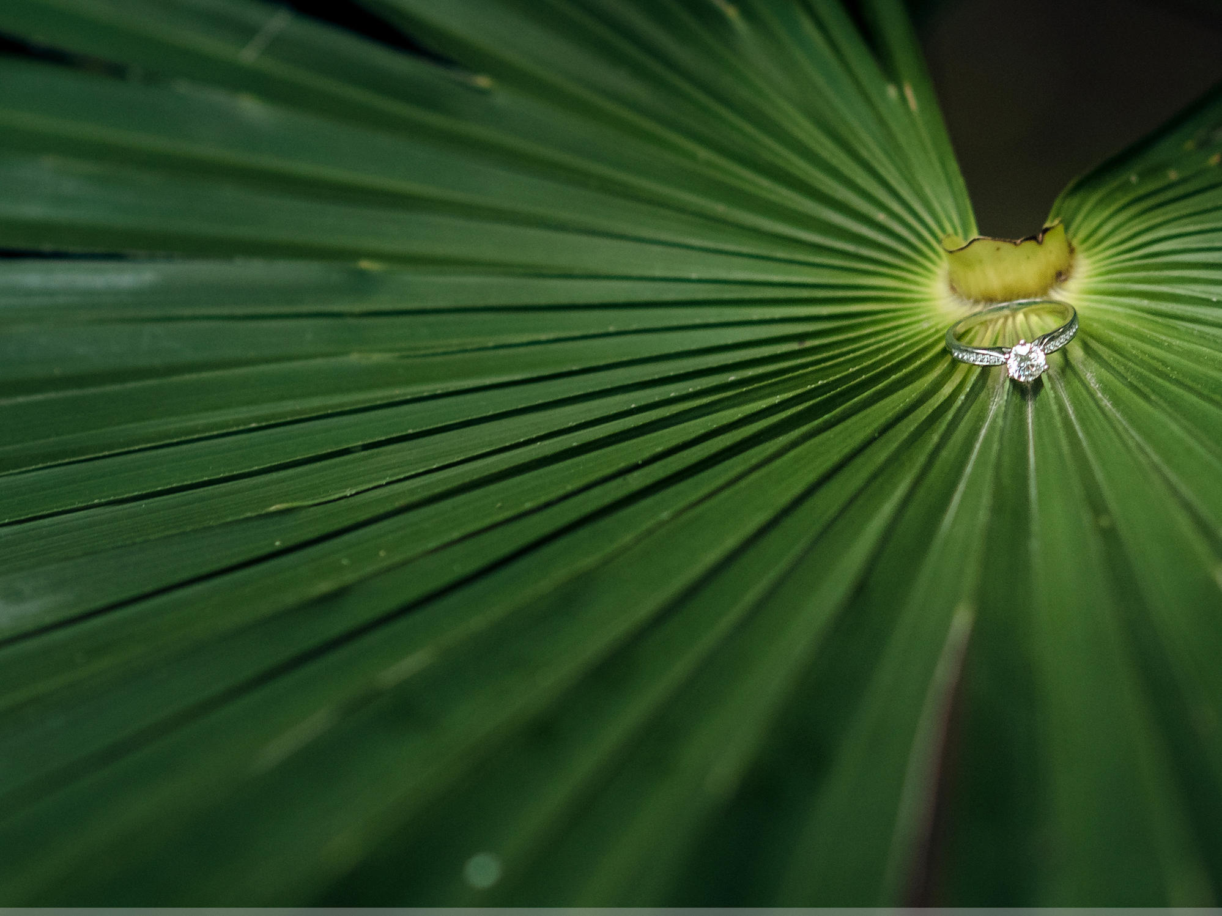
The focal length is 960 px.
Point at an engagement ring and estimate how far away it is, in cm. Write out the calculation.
Pixel: (1022, 351)
Opposite edges: (946, 347), (1077, 332)
Apparent size = √((1077 − 946)² + (347 − 332)²) = 132 px
Physical size ≈ 2.0 cm
Depth = focal length × physical size ÷ apparent size = 960 × 2.0 ÷ 132 = 14.5 cm
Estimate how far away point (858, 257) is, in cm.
16.6
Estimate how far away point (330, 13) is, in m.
0.144
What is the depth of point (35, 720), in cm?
11.4
